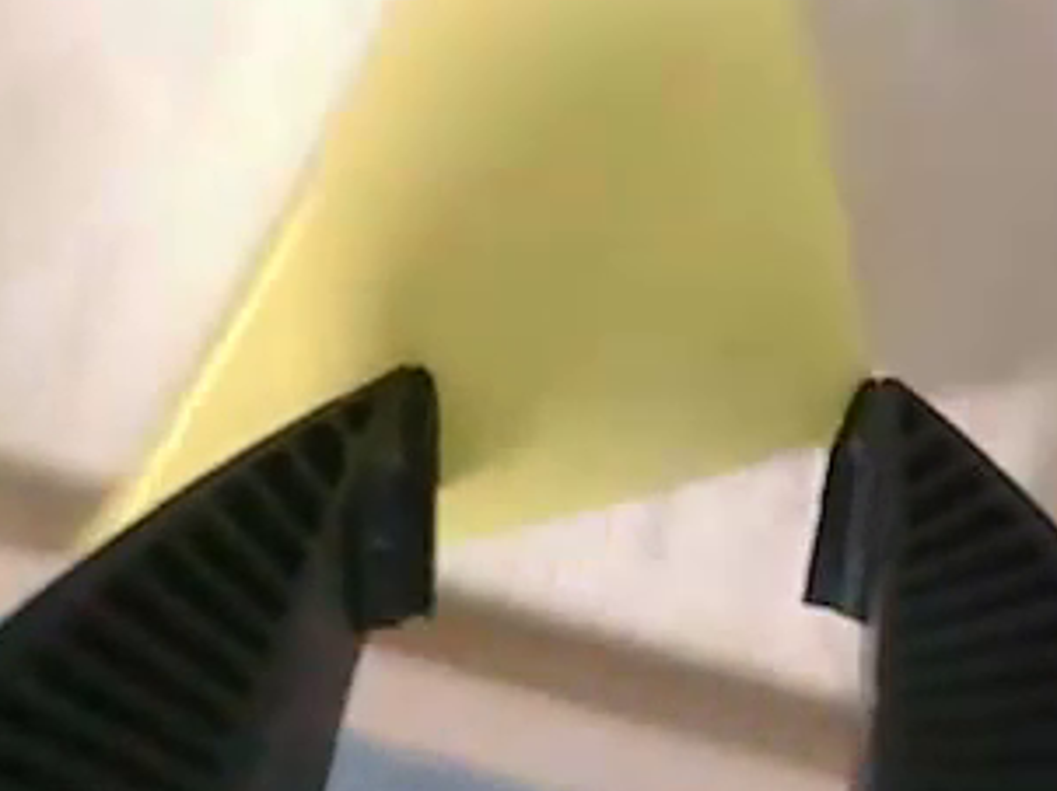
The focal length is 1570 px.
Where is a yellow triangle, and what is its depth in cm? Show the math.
Location: (596, 134)
Edge pixels: (377, 31), (855, 295)
Apparent size = √((855 - 377)² + (295 - 31)²) = 546 px
Real size ≈ 4.3 cm
Depth = focal length × real size / apparent size = 1570 × 4.3 / 546 = 12.4 cm
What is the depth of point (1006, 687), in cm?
9.2
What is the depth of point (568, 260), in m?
0.123
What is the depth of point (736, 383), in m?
0.128
